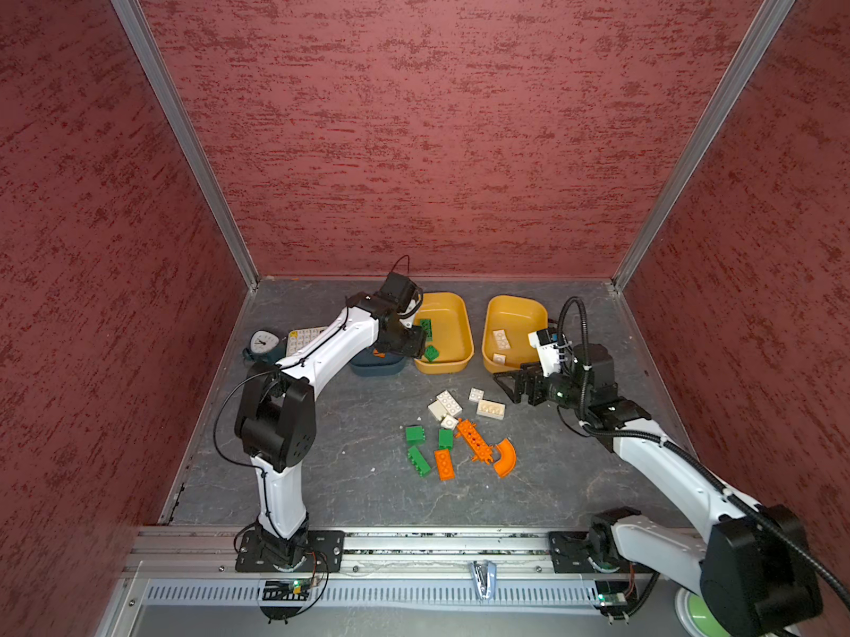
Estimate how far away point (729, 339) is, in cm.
84.9
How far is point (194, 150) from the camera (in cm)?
92.7
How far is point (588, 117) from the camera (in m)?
0.89
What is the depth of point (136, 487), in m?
0.77
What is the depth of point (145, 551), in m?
0.77
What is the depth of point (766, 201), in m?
0.76
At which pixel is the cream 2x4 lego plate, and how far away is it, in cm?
(495, 410), 94.6 cm
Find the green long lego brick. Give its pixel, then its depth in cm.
(419, 461), 84.9 cm
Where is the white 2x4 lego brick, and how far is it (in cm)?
(445, 398), 95.9 cm
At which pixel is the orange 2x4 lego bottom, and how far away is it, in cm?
(444, 467), 85.6 cm
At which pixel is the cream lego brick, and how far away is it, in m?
(502, 341), 1.073 m
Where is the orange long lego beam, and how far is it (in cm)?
(467, 431), 90.0 cm
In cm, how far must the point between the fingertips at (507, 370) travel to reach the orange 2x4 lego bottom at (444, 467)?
25.7
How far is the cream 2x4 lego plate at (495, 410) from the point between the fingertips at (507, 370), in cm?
15.6
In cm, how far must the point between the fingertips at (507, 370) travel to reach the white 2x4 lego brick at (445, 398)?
19.6
